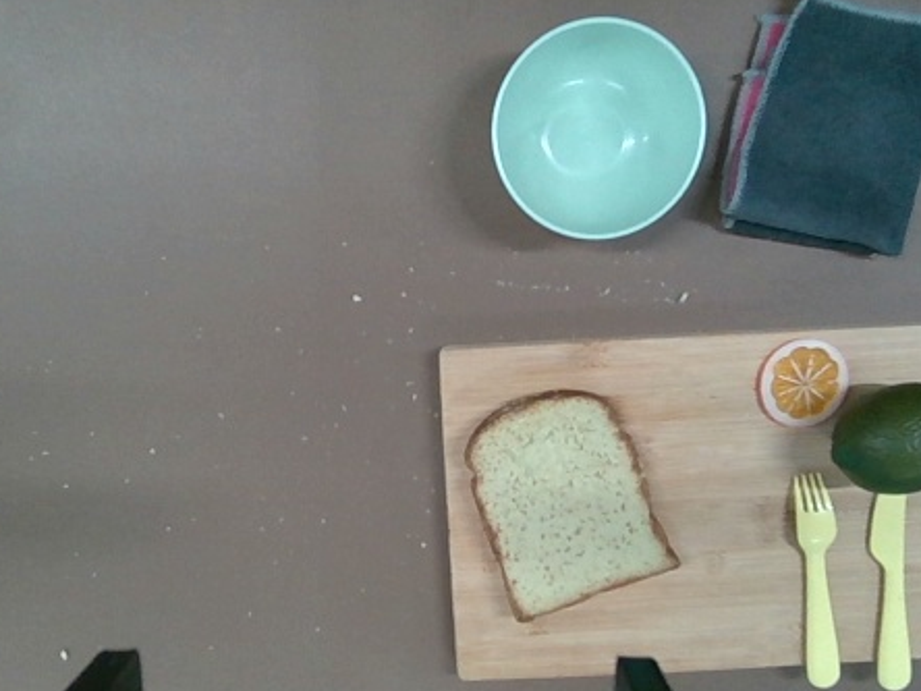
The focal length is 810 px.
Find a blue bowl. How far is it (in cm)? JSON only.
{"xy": [602, 104], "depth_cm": 48.2}
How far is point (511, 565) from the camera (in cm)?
54.3
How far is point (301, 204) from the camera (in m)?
0.511
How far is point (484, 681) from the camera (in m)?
0.576
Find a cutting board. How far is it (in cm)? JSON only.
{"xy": [720, 463], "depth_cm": 52.6}
